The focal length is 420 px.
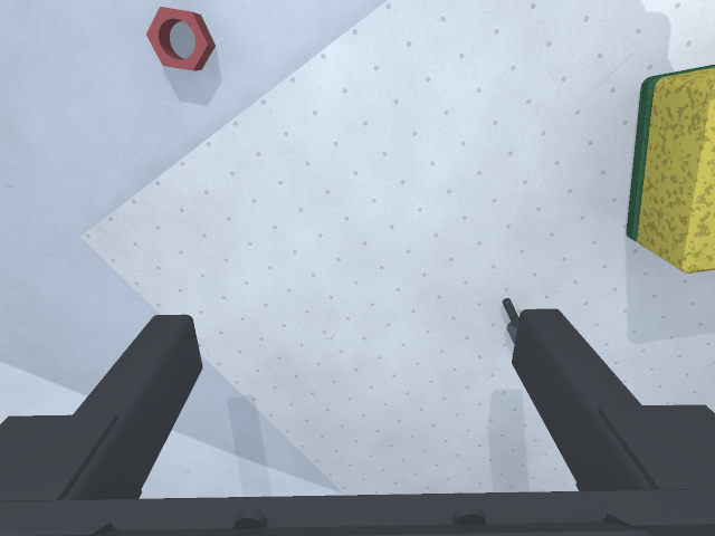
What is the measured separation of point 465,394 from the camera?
0.198 meters

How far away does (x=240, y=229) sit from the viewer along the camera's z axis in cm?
16.2

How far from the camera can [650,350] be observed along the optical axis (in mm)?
187

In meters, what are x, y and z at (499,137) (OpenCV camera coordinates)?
(0.050, -0.045, 0.147)

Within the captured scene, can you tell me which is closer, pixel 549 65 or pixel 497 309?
pixel 549 65

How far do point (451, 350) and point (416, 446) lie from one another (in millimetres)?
60

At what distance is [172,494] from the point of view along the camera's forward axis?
23.0cm

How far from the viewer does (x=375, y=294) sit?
0.571 feet

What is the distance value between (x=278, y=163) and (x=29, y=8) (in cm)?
8.8

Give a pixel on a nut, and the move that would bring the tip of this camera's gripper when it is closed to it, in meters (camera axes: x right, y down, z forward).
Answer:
(163, 42), offset (-0.060, -0.093, 0.000)

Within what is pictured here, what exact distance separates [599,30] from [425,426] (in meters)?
0.174

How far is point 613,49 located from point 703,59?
0.030 metres

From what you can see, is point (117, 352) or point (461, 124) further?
point (117, 352)

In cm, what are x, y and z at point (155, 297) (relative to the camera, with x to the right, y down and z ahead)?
(-8.3, 1.2, 17.4)

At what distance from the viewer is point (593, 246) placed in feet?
0.541

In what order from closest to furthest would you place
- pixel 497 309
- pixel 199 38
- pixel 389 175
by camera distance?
pixel 199 38
pixel 389 175
pixel 497 309

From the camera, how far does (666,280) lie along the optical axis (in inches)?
6.76

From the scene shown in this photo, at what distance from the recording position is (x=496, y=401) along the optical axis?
7.85 inches
